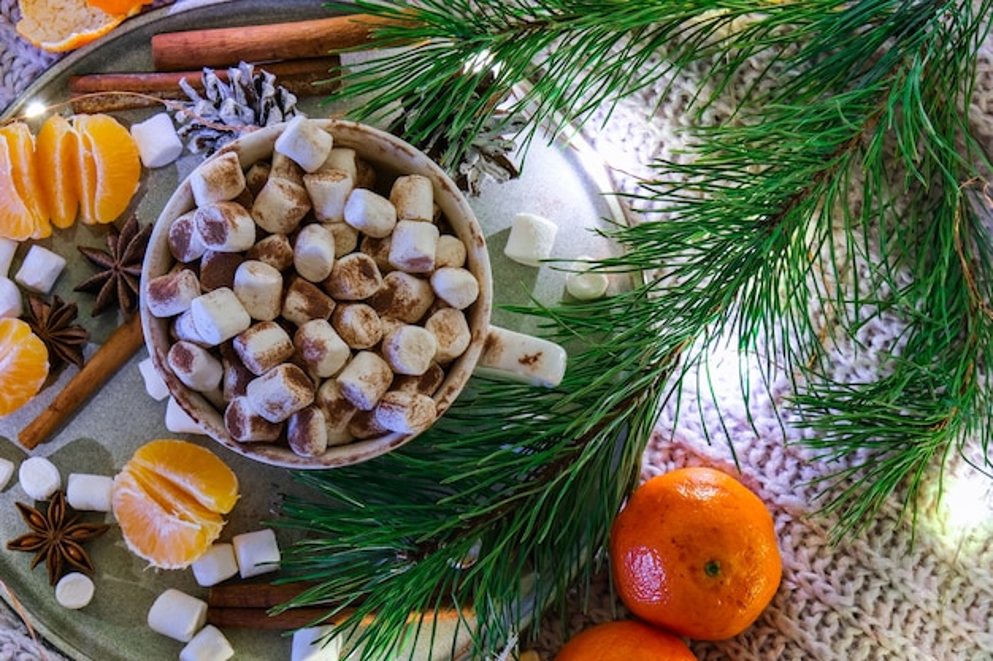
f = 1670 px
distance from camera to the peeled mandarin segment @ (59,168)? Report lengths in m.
Approximately 0.502m.
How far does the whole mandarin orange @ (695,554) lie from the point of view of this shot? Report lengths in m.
Approximately 0.487m.
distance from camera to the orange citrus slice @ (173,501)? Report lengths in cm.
Approximately 49.5cm.
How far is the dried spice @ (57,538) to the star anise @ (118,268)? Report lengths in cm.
Approximately 8.2cm.
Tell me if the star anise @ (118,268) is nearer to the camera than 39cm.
No.
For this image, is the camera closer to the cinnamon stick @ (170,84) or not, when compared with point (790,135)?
No.
